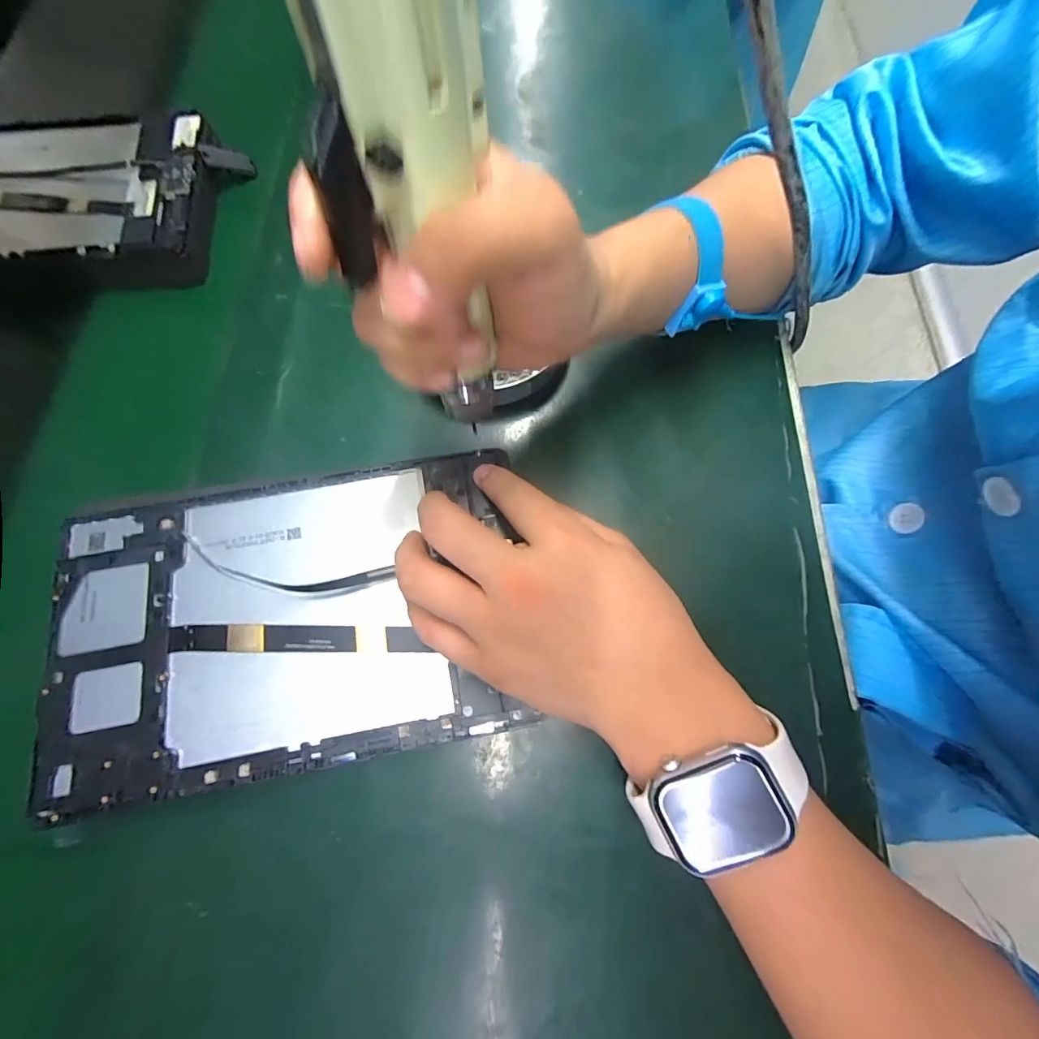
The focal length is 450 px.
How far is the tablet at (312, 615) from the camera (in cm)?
23.4
